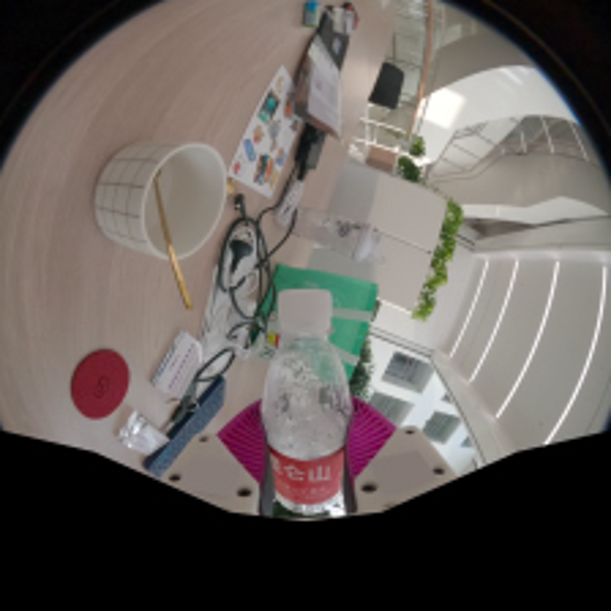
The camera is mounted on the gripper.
10 cm — is the surface at (178, 377) closer than that to the camera? Reply YES or NO.
=> NO.
Could you estimate how far the surface at (205, 334) is from the camera? Round it.
=> Roughly 35 cm.
Please give distance of the surface at (205, 334) from the green plant at (437, 252). Round it.
=> Roughly 289 cm.
Can you tell how far the green plant at (437, 252) is from the camera? Round it.
=> Roughly 254 cm.
In terms of depth, which comes first from the camera: the surface at (205, 192) or the surface at (287, 230)?
=> The surface at (205, 192).
For this image, is the surface at (473, 355) less than 1100 cm away from the camera? Reply YES or NO.
=> YES.
Which is farther from the spot the photo was taken from, the surface at (383, 495) or the surface at (437, 432)?
=> The surface at (437, 432).
